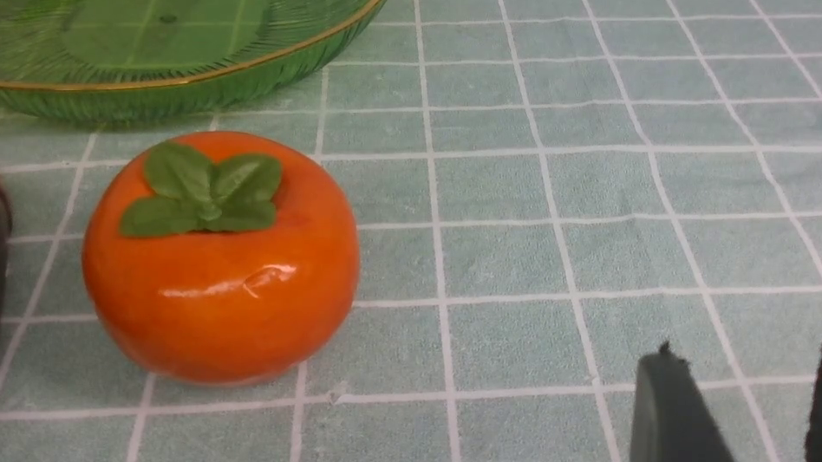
In terms of distance from the viewer, the persimmon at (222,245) is, compared with the green plate at (133,9), closer.
The answer for where the persimmon is vertically in the image relative to the green plate at (133,9) is down.
For horizontal centring in the image, the green plate at (133,9) has to move to the right.
